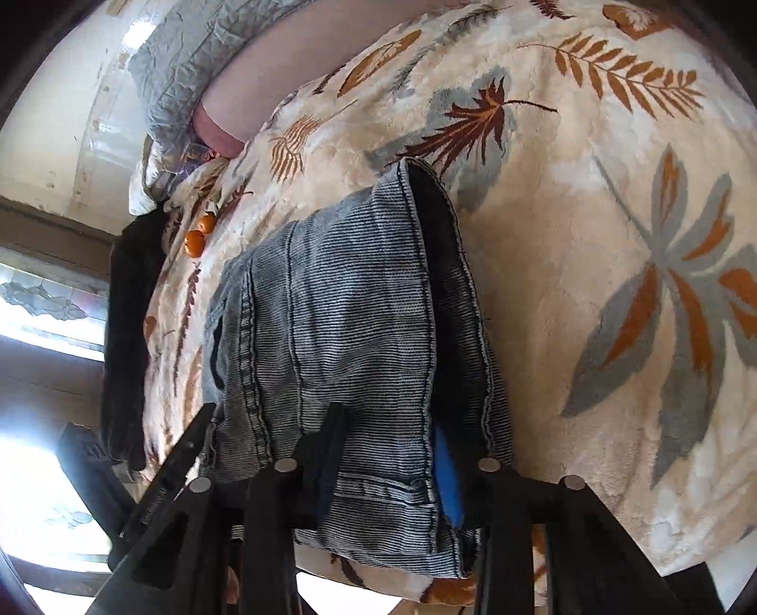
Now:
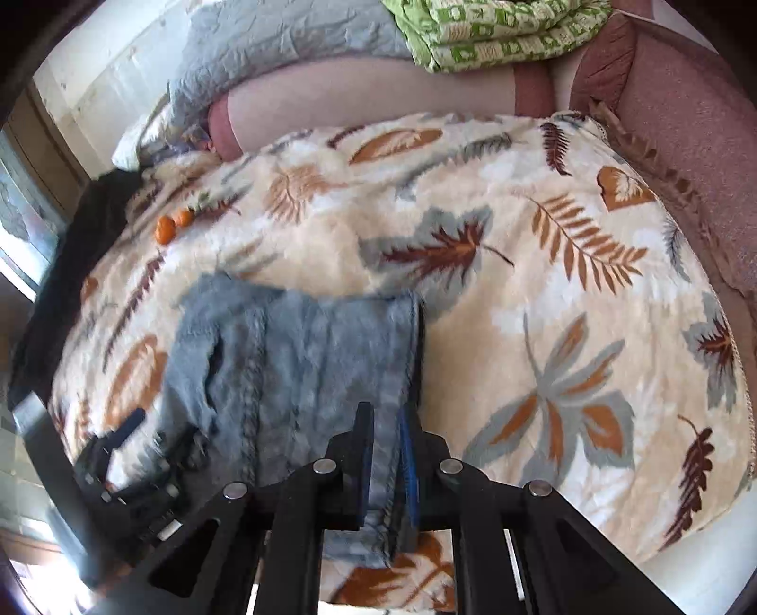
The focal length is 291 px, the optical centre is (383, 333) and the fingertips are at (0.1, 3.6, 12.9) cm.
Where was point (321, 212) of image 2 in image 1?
[317, 145]
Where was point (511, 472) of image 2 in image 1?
[647, 398]
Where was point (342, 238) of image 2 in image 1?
[346, 160]
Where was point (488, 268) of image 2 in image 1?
[527, 122]
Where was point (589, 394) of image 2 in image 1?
[719, 255]
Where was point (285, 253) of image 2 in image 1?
[299, 205]
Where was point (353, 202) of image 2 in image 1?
[348, 122]
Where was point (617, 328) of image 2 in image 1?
[713, 158]
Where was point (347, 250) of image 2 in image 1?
[356, 169]
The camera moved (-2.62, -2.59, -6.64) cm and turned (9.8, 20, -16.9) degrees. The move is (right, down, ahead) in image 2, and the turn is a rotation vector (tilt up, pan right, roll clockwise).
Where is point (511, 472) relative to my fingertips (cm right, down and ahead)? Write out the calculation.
Match in image 1: (647, 398)
Lens distortion: too large to triangulate
Estimated depth ≈ 16.8 cm
Right of the camera ≈ 8.7 cm
Down from the camera ≈ 9.5 cm
From the fingertips = (right, down, depth) - fingertips = (8.7, 9.5, 16.8) - (0.1, 3.6, 12.9) = (8.6, 5.9, 3.9) cm
Would the fingertips close on that exact spot? no
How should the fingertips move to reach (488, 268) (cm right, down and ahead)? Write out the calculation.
Match in image 1: (527, 122)
Lens distortion: too large to triangulate
Estimated depth ≈ 24.8 cm
Right of the camera ≈ 9.6 cm
Down from the camera ≈ -5.8 cm
From the fingertips = (right, down, depth) - fingertips = (9.6, -5.8, 24.8) - (0.1, 3.6, 12.9) = (9.5, -9.4, 11.9) cm
Would the fingertips close on that exact spot? no
